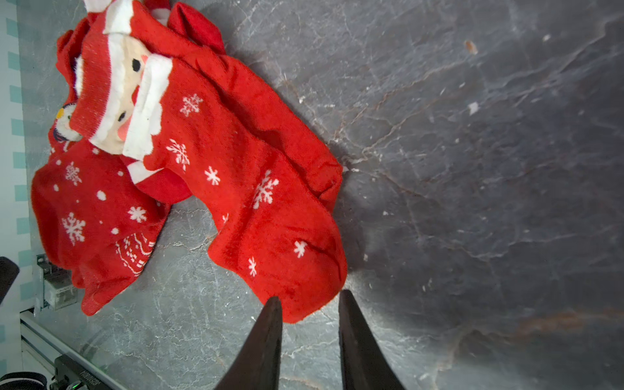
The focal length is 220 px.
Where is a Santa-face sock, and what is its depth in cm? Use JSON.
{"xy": [278, 244], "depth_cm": 12.8}
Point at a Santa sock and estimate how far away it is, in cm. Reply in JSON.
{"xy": [94, 214], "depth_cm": 17.1}
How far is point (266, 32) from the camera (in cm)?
14.7
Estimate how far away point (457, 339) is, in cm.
10.3
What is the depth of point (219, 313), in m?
0.175
